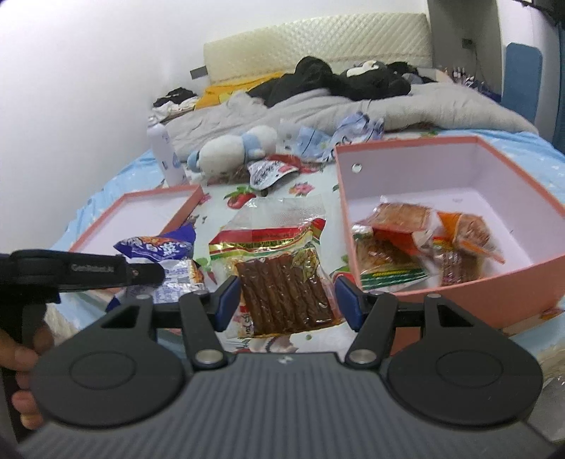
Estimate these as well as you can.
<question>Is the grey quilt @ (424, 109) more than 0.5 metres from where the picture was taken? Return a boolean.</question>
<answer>True</answer>
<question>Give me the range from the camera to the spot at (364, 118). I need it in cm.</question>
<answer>It's about 63.0 centimetres away.</answer>
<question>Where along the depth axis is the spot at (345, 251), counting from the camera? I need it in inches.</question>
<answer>About 15.8 inches from the camera.</answer>
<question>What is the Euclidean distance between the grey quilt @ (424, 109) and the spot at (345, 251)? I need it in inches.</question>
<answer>Around 23.8 inches, point to point.</answer>
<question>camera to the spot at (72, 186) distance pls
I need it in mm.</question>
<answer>Depth: 1178 millimetres.</answer>
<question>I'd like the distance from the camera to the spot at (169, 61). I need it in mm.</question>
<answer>About 1904 millimetres from the camera.</answer>
